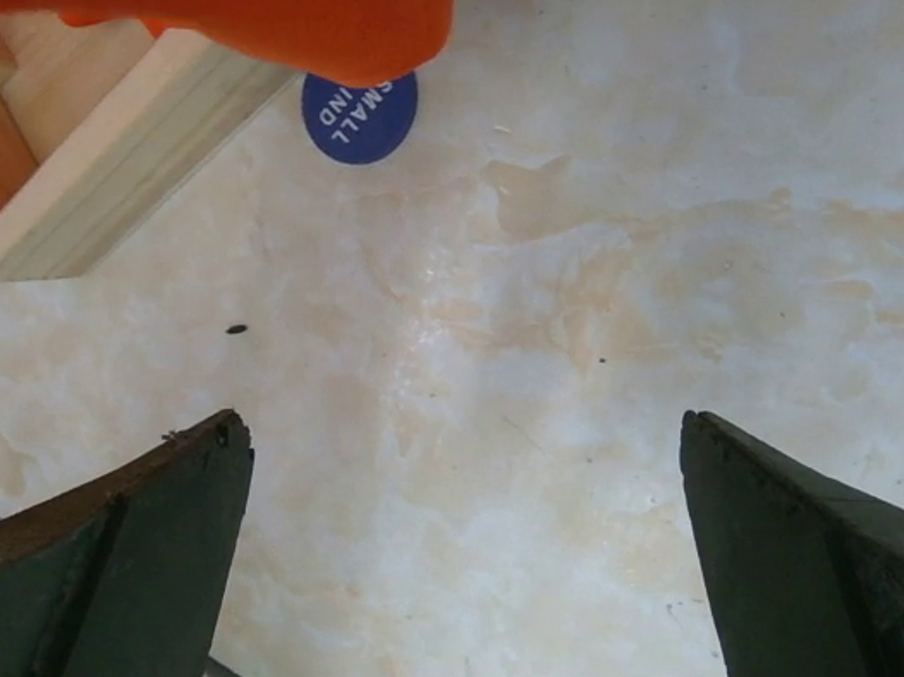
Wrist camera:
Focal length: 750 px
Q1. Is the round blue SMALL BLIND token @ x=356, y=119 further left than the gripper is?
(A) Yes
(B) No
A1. A

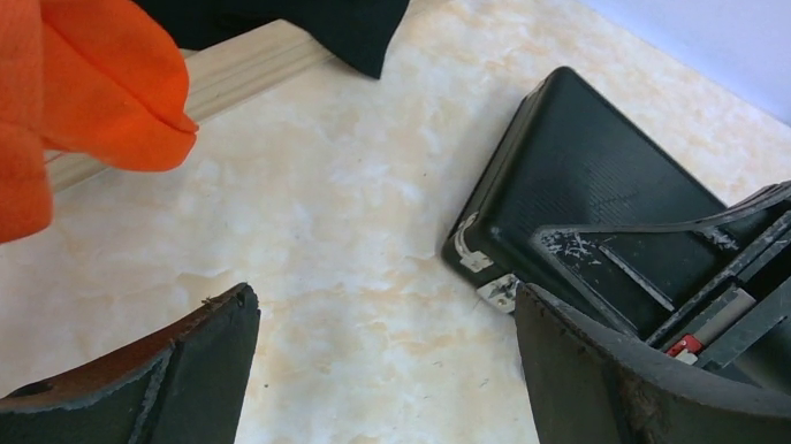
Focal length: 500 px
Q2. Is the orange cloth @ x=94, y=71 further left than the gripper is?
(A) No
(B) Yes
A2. B

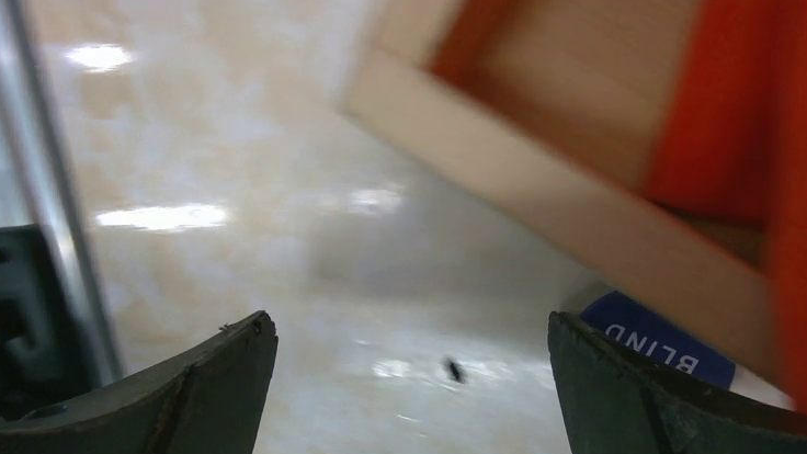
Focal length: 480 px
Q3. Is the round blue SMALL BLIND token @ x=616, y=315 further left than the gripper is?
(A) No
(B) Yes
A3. A

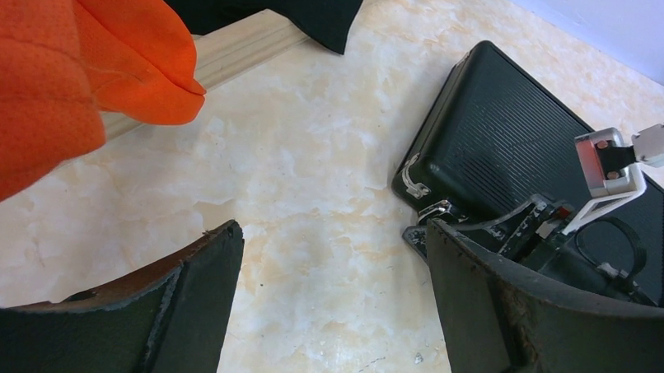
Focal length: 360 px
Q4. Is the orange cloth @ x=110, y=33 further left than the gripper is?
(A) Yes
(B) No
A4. A

